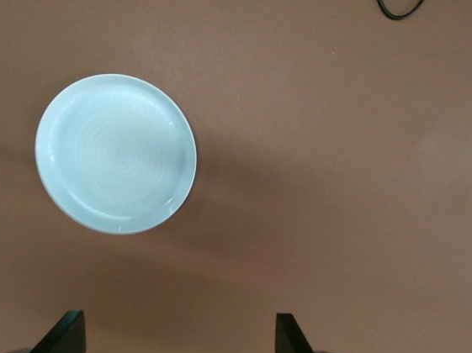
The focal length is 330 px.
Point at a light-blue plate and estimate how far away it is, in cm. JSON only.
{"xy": [115, 149], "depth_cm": 38.9}
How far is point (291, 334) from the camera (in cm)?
12.7
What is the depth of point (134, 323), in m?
0.460
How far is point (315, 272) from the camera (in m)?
0.440
